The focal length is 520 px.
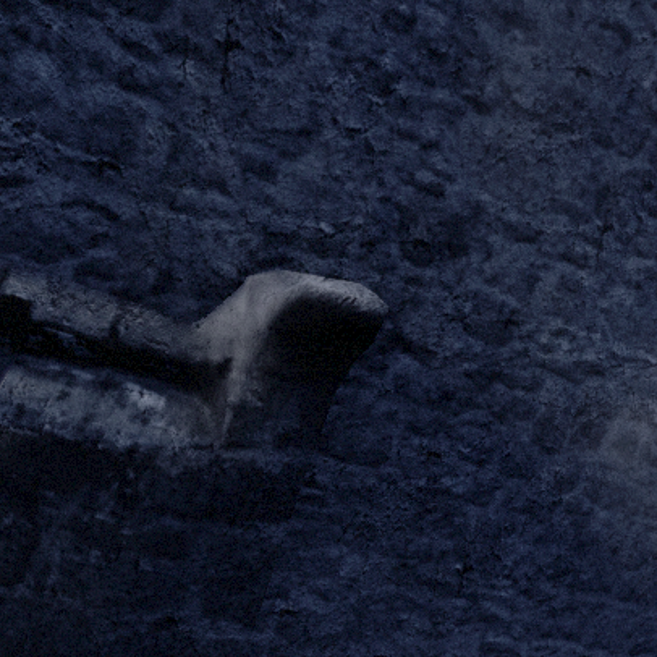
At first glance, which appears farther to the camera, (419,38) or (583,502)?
(583,502)

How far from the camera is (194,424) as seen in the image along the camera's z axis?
79.5 inches

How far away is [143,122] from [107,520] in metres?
1.52

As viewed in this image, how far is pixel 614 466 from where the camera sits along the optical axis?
9.28ft

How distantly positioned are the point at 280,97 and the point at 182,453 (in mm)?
1463

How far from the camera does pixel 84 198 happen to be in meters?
2.04

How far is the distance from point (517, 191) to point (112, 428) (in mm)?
2036

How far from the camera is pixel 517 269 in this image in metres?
2.54

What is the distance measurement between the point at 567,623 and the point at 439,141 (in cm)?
274

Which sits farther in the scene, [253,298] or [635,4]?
[635,4]

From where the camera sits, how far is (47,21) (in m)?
1.96

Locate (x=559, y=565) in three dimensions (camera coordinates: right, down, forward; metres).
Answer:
(1.31, 1.35, 2.82)

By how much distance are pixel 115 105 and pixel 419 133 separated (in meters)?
1.23

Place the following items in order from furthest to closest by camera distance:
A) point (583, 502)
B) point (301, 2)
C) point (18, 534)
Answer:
point (583, 502)
point (301, 2)
point (18, 534)

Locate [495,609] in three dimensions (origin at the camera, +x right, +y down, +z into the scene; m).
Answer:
(0.94, 1.58, 2.74)

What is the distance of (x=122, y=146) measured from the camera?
2057mm

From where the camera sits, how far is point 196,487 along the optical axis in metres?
1.97

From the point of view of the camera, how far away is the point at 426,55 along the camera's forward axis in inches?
91.6

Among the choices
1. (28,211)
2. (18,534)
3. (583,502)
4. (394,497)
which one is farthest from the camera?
(583,502)

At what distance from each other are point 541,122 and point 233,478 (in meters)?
2.08

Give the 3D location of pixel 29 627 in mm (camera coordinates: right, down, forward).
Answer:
(-1149, 1152, 1842)

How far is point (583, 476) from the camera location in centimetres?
279

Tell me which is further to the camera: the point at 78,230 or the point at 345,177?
the point at 345,177
